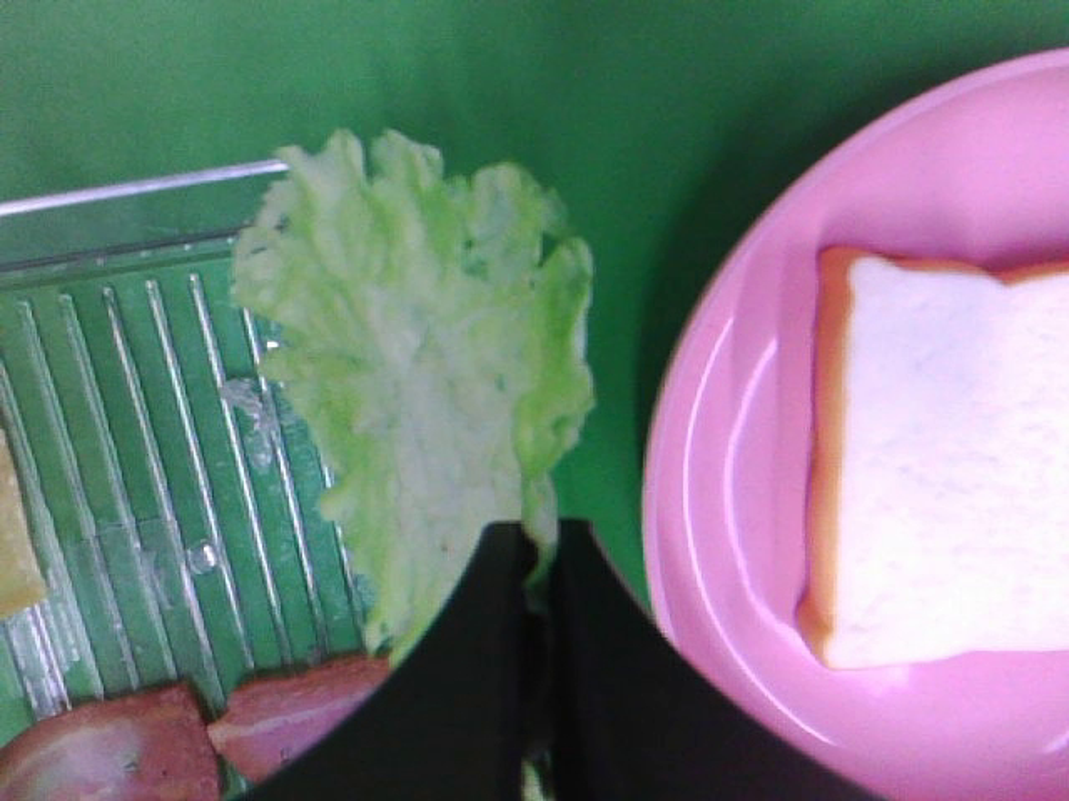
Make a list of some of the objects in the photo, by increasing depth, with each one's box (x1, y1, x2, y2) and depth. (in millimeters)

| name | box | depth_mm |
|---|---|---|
| pink plate | [643, 50, 1069, 799] | 202 |
| white bread slice | [798, 249, 1069, 669] | 203 |
| clear plastic tray | [0, 162, 362, 744] | 224 |
| bacon slice | [207, 656, 389, 781] | 234 |
| bacon slice | [0, 684, 220, 801] | 236 |

